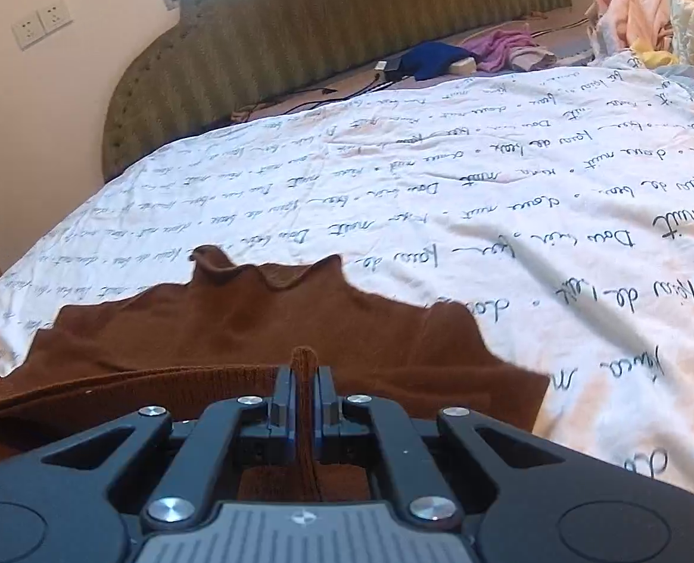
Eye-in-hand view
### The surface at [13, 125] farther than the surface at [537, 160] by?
0.537 m.

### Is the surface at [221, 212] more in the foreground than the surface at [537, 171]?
No.

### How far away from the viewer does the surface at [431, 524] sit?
0.054 m.

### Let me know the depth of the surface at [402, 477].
0.065 m.

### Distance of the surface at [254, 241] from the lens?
0.470 m.

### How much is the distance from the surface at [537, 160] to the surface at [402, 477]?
0.440 m.

